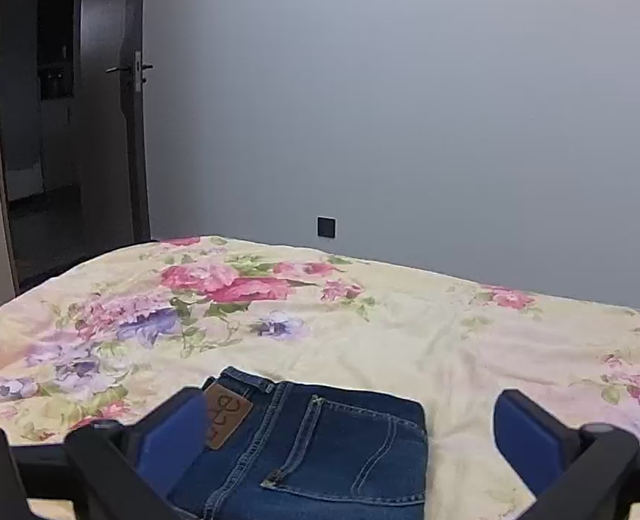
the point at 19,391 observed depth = 61 cm.
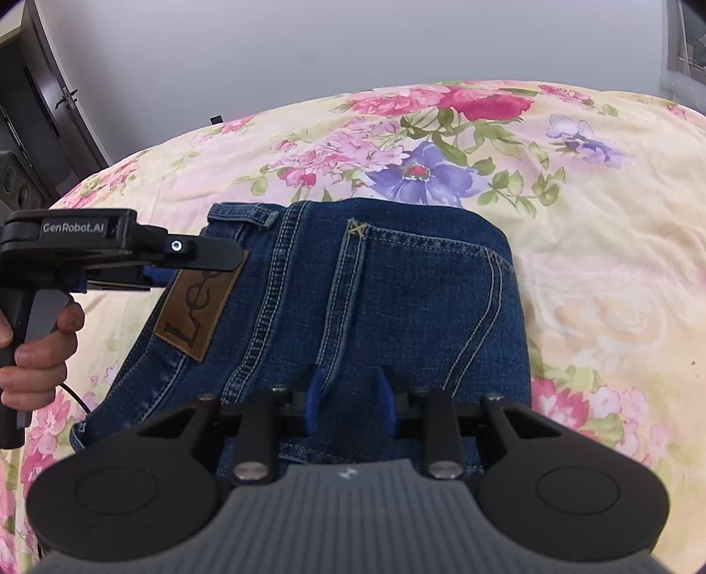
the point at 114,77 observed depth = 152 cm.
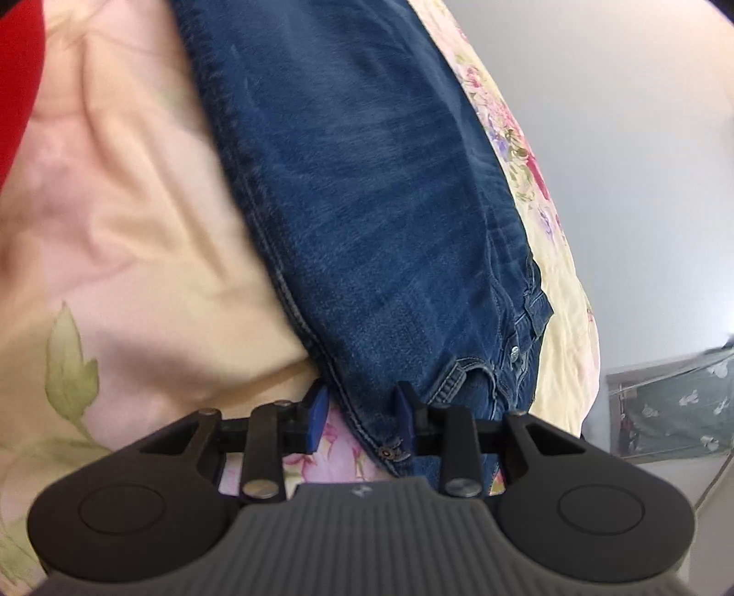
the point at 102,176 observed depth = 10 cm.
